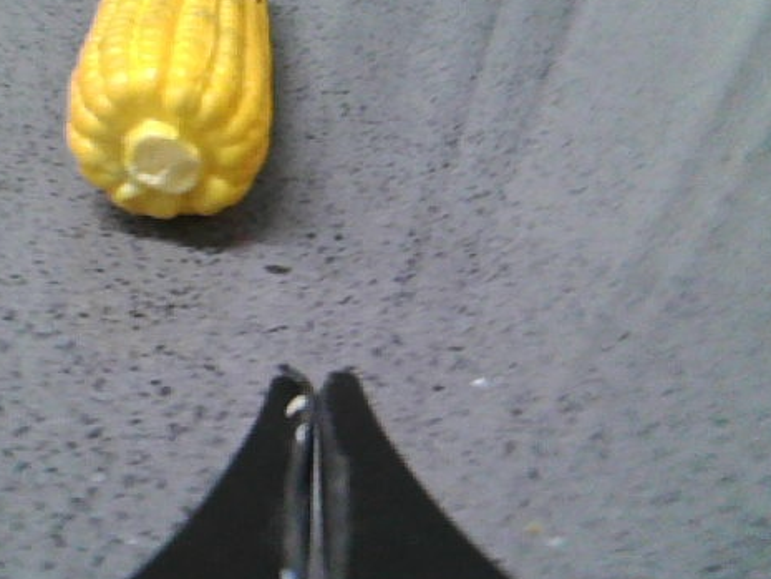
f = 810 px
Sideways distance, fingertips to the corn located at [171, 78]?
About 3.2 cm left.
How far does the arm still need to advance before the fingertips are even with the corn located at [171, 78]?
Around 8.3 cm to go.
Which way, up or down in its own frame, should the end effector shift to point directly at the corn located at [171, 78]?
The gripper should go up.
